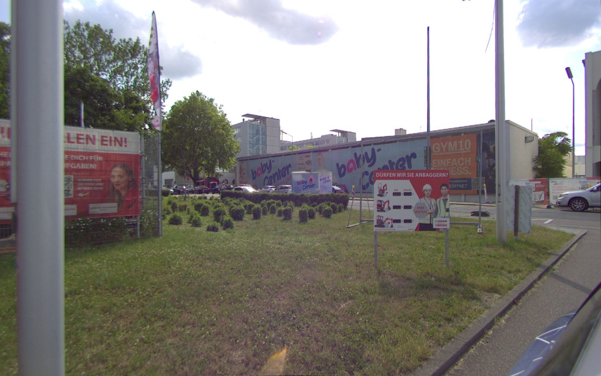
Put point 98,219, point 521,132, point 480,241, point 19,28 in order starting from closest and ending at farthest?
1. point 19,28
2. point 98,219
3. point 480,241
4. point 521,132

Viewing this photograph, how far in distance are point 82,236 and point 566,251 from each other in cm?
993

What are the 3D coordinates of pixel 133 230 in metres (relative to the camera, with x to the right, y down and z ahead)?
(-3.50, 0.94, 6.67)

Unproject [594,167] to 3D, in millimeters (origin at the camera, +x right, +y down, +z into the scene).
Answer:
(23765, -1296, 24762)

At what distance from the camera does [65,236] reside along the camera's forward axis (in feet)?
19.3

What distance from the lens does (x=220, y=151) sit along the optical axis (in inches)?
2652

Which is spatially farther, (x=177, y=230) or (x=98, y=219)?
(x=177, y=230)

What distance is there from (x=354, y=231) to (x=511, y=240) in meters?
3.74

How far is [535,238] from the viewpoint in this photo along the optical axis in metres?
7.57

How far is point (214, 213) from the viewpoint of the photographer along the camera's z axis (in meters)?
10.8

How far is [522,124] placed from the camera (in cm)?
3112

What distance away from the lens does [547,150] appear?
36503 mm

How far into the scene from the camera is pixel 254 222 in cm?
1130

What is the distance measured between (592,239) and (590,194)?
1138cm

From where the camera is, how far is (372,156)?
134ft

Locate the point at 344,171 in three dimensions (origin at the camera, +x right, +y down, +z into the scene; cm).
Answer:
(692, -182, 4445)

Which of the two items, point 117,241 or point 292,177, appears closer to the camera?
point 117,241

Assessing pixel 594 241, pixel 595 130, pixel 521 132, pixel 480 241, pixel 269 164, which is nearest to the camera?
pixel 480 241

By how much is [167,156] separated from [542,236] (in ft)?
222

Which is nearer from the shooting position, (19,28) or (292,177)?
(19,28)

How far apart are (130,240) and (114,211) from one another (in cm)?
67

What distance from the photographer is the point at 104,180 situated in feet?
20.7

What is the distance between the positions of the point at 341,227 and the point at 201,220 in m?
4.43
